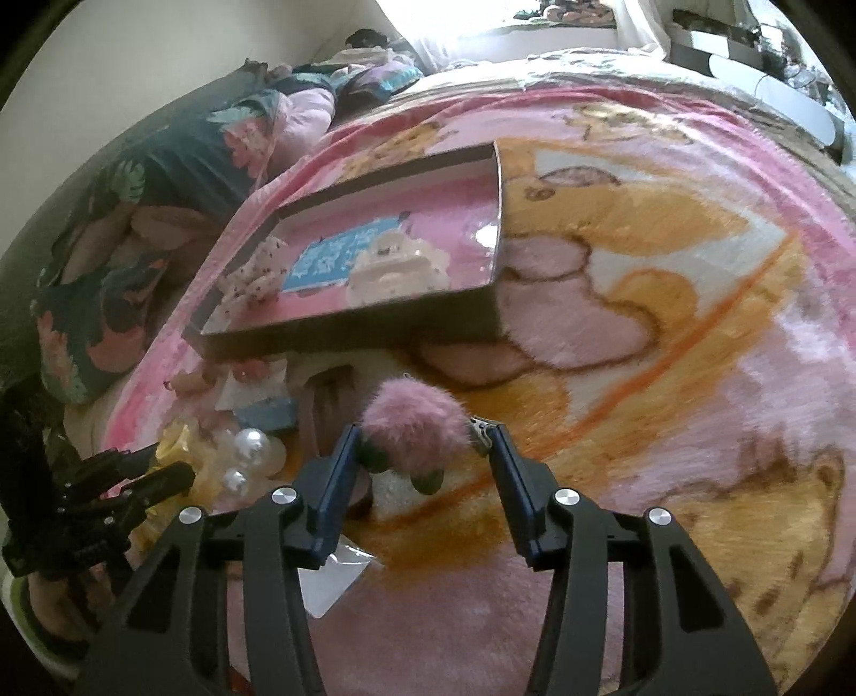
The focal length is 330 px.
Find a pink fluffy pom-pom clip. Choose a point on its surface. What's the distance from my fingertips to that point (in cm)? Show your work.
Where the fingertips would meet: at (427, 442), depth ≈ 12.9 cm
Pink fluffy pom-pom clip: at (415, 426), depth ≈ 10.9 cm
Forward = object depth − fingertip depth = 10.9 − 12.9 = -2.0 cm
Right of the fingertips ≈ -0.4 cm
Down from the fingertips ≈ -1.1 cm
Total distance = √(forward² + right² + down²) = √((-2.0)² + (-0.4)² + (-1.1)²) = 2.3 cm
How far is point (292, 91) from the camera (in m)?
0.772
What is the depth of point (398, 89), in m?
1.031
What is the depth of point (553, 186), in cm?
26.6
